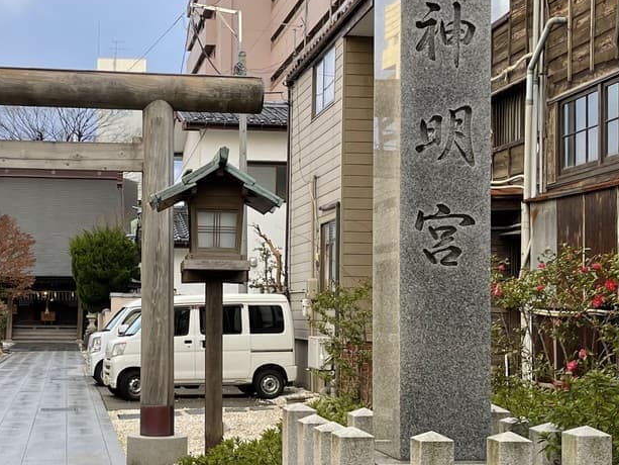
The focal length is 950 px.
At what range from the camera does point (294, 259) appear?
19.7 metres

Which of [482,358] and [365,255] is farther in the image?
[365,255]

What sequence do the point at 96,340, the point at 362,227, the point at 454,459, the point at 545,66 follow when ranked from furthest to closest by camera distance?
the point at 96,340, the point at 362,227, the point at 545,66, the point at 454,459

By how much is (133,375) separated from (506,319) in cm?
979

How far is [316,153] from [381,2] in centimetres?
1242

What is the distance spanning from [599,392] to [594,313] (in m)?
2.73

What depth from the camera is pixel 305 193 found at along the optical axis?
1857 centimetres

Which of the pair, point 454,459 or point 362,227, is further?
point 362,227

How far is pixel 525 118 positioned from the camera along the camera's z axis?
41.9 ft

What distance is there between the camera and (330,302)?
1145 cm

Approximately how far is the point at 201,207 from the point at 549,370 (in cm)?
390

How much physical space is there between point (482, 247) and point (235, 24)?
36.9 metres

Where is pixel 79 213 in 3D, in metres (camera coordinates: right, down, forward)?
(-10.49, -0.86, 42.20)

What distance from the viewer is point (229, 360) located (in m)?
17.2

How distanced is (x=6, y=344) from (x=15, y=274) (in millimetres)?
2886

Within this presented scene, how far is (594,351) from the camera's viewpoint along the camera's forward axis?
29.6 ft

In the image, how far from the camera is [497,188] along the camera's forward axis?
42.9 feet

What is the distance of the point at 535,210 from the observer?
12.0 metres

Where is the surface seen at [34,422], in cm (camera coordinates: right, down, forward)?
(-424, 293, 1410)

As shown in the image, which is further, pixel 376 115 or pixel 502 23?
pixel 502 23

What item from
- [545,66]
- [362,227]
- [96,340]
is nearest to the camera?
[545,66]

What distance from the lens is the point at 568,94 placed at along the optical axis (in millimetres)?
11893

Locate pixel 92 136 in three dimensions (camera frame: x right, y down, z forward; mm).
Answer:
(-12309, -5420, 52731)
